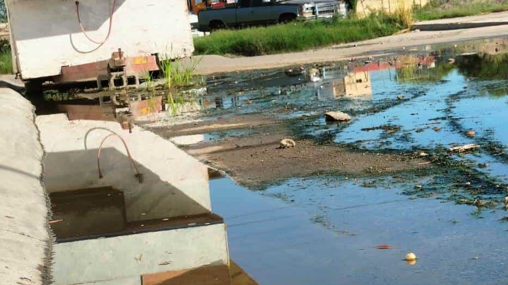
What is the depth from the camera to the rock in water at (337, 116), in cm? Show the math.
Edge pixels: (324, 116), (351, 117)
Real span across the line of sight ≈ 31.7 cm
Apparent span = √((351 - 324)² + (117 - 116)²) = 27 px
Focal length ≈ 900 px
Distance from the camera = focal length × real span / apparent span = 900 × 31.7 / 27 = 1056.7 cm
